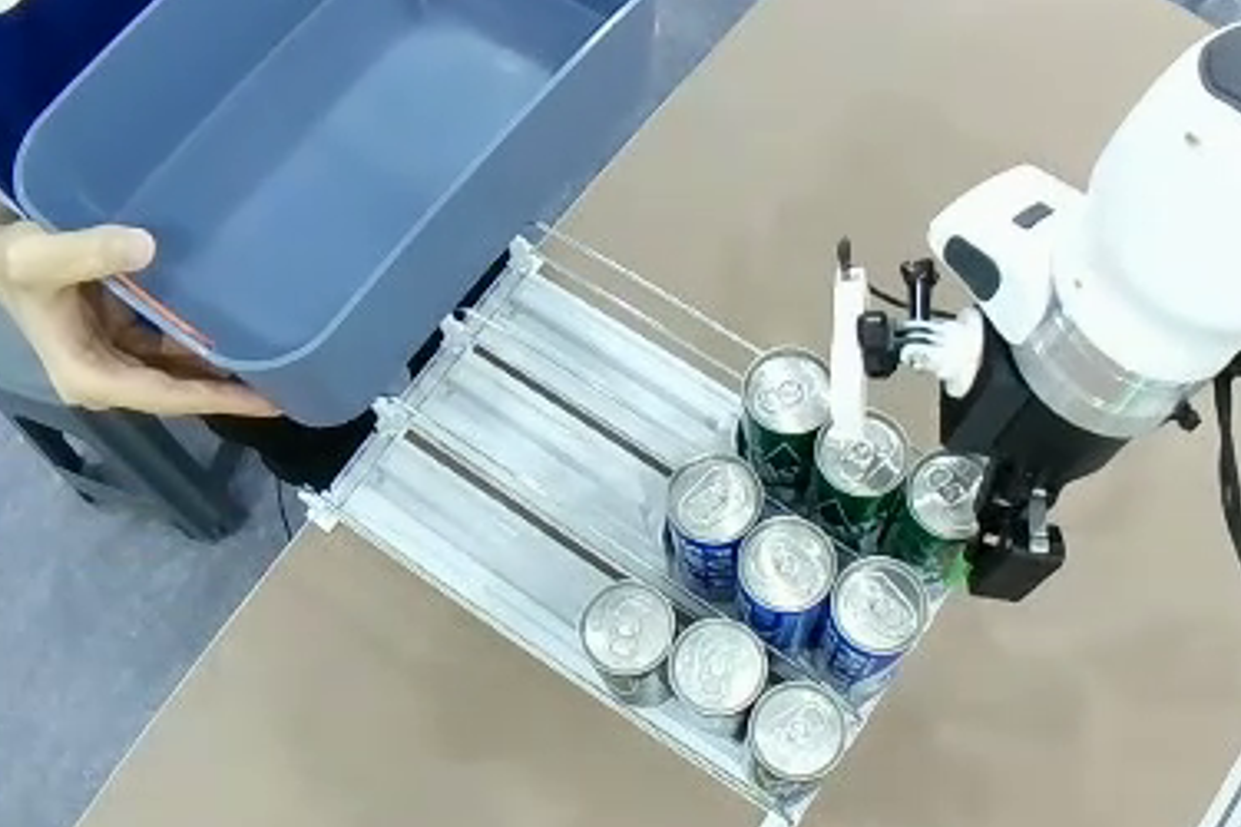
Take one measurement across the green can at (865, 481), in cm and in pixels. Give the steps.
Real span ≈ 4.7 cm
Endpoints: (816, 467), (902, 492)
Span in the image = √((902 − 816)² + (492 − 467)²) = 90 px
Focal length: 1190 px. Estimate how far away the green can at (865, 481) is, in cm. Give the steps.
Depth = focal length × real span ÷ span in the image = 1190 × 4.7 ÷ 90 = 62.1 cm
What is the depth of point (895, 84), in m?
0.851
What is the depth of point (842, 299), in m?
0.504
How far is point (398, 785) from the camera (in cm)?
73.9
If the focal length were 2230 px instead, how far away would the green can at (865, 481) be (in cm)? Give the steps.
Depth = focal length × real span ÷ span in the image = 2230 × 4.7 ÷ 90 = 116.5 cm
